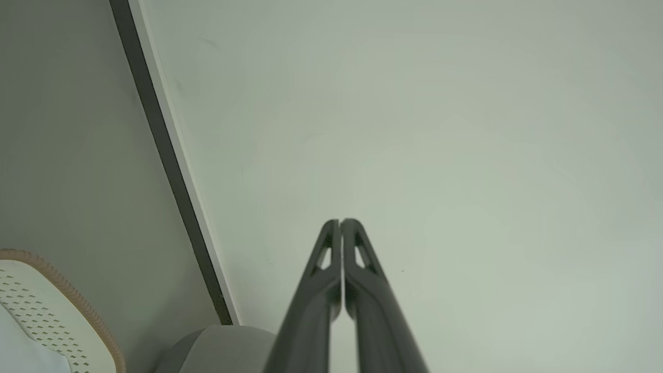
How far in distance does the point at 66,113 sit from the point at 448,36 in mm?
715

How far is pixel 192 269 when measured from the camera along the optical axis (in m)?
0.879

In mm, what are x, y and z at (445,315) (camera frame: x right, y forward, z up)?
(353, 918, -400)

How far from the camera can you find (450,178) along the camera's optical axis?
735 mm

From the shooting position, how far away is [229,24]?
63.7 cm

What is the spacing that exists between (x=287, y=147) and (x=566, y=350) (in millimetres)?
1092

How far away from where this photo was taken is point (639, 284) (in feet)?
2.622

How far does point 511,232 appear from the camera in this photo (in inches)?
30.67

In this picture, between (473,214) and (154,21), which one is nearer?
(154,21)

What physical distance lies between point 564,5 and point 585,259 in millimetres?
632

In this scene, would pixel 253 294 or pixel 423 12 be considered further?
pixel 253 294

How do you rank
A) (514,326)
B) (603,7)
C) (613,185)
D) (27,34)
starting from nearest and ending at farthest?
1. (27,34)
2. (603,7)
3. (613,185)
4. (514,326)

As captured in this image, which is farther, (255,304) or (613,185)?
(255,304)

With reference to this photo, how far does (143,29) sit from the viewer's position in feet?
2.108

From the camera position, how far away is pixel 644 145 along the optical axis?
0.653 meters

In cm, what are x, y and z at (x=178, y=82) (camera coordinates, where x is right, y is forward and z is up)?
(-33.9, 69.3, 23.2)

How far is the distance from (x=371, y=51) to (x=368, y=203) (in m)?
0.350

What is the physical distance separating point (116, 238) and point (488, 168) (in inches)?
32.62

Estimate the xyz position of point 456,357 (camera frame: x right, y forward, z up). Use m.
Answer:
(0.426, 0.994, -0.582)

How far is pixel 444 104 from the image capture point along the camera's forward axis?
0.665m

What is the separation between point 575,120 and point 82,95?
98.8 cm

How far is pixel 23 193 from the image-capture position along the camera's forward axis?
0.446 metres

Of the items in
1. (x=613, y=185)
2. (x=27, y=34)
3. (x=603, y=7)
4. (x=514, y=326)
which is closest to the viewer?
(x=27, y=34)
